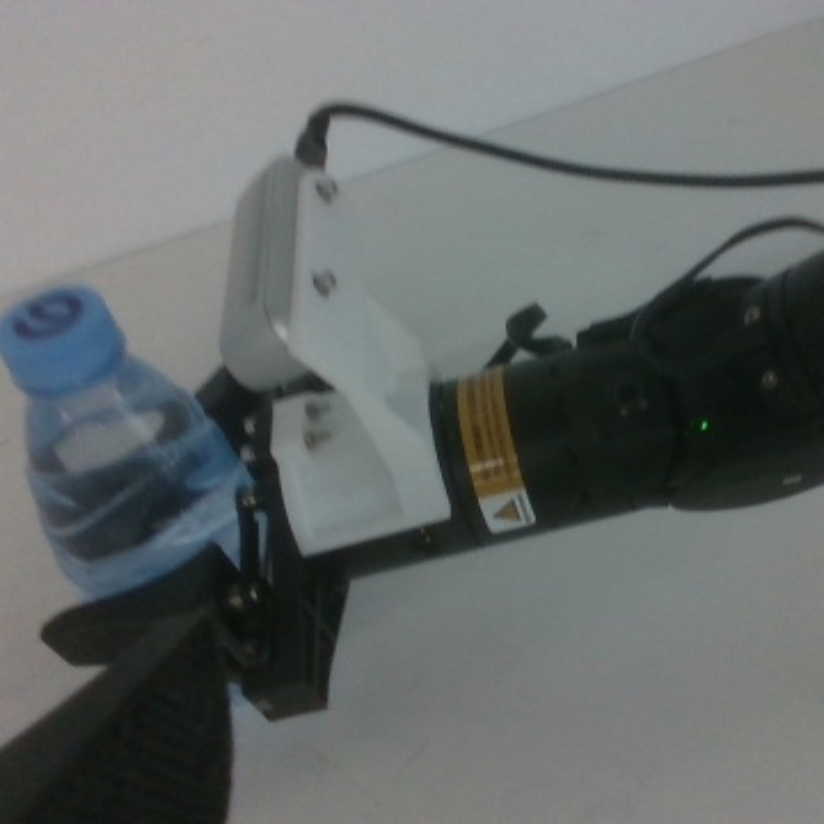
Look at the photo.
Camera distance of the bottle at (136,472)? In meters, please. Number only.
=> 0.29
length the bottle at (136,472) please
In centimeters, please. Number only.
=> 8
